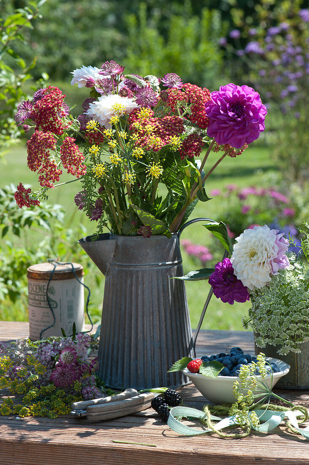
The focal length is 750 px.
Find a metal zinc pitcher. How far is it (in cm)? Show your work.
Position in the image: (142, 310)
Edges: (135, 236), (147, 387)
Span in pixels = sqrt((147 - 135)^2 + (387 - 236)^2) = 151 px
True span ≈ 24.9 cm
Depth = focal length * true span / span in pixels = 750 * 24.9 / 151 = 123.7 cm
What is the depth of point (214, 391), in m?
1.145
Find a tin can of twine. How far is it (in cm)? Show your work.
Position in the image: (58, 299)
Edges: (53, 335), (58, 264)
Span in pixels = sqrt((58 - 53)^2 + (335 - 264)^2) = 71 px
True span ≈ 13.7 cm
Depth = focal length * true span / span in pixels = 750 * 13.7 / 71 = 144.7 cm
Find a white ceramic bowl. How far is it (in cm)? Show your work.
Position in the image: (226, 382)
Edges: (196, 387), (288, 371)
Span in pixels = sqrt((288 - 196)^2 + (387 - 371)^2) = 93 px
True span ≈ 14.3 cm
Depth = focal length * true span / span in pixels = 750 * 14.3 / 93 = 115.3 cm
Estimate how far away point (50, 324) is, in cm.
144.5
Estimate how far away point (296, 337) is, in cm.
120.1
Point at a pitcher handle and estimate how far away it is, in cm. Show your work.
Position in the image: (210, 290)
Edges: (195, 356), (201, 218)
Span in pixels = sqrt((201 - 195)^2 + (356 - 218)^2) = 138 px
True span ≈ 23.5 cm
Depth = focal length * true span / span in pixels = 750 * 23.5 / 138 = 127.7 cm
